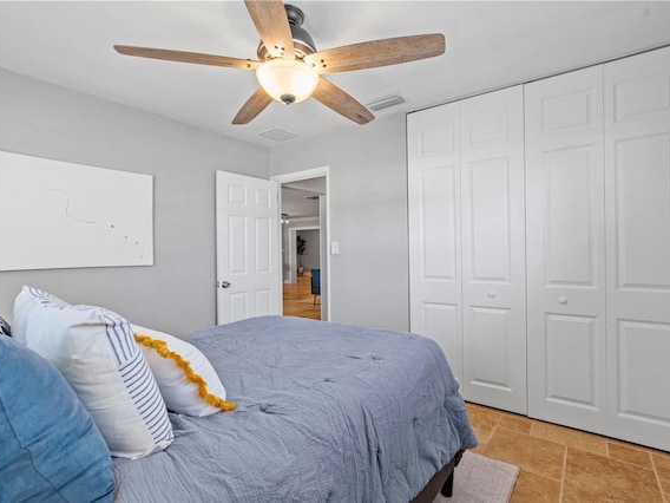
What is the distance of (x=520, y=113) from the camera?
2.64m

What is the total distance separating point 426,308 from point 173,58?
8.35ft

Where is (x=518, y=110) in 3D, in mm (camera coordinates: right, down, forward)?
(1383, -1061, 2650)

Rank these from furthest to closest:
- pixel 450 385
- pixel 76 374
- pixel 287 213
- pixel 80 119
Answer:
1. pixel 287 213
2. pixel 80 119
3. pixel 450 385
4. pixel 76 374

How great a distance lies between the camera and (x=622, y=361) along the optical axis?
7.53ft

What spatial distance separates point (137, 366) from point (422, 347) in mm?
1273

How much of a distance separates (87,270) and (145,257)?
1.42ft

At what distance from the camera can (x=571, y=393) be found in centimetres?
247

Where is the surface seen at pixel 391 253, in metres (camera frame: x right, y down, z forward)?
(0.53, 0.02, 3.34)

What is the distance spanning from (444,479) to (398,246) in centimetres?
199

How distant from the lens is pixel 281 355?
5.48ft

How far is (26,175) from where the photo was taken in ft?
8.20

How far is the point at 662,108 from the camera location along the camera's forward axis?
2153mm

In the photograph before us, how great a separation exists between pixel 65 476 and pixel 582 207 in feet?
9.53

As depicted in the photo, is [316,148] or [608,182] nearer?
[608,182]

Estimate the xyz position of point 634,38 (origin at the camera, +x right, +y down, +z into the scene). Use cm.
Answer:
(178, -127, 208)

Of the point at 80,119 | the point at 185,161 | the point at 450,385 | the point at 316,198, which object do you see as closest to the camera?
the point at 450,385

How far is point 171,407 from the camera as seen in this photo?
1.09m

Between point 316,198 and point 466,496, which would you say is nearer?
point 466,496

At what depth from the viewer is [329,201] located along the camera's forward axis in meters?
3.76

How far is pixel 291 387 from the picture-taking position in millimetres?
1289

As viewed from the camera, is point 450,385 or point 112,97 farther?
point 112,97

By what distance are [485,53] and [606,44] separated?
712 millimetres
